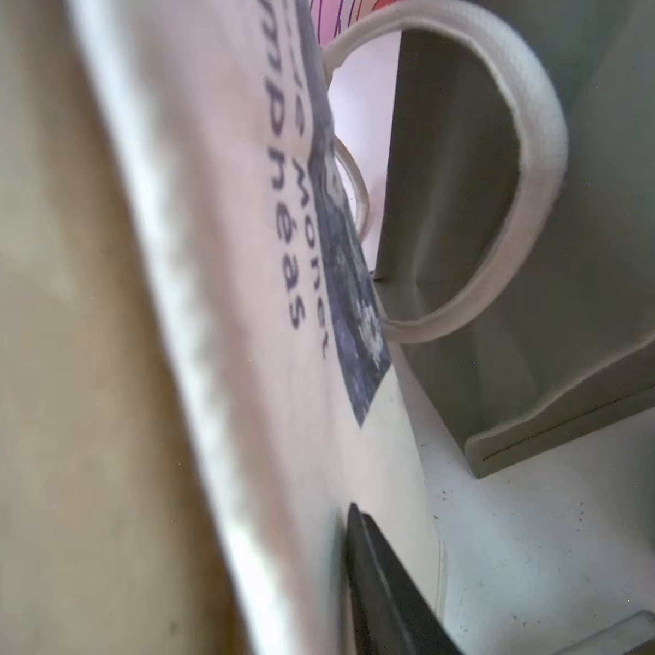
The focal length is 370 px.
Q1. I need to center on the cream strap located at (x=528, y=101). Shift left or right?
A1. right

Q2. How far in the gripper's pointing direction does the cream strap located at (x=528, y=101) lie beyond the fingertips, in mm?
A2. 88

Q3. For alignment with the cream strap located at (x=528, y=101), how much vertical motion in the tool frame does the gripper need, in mm?
A3. 97 up

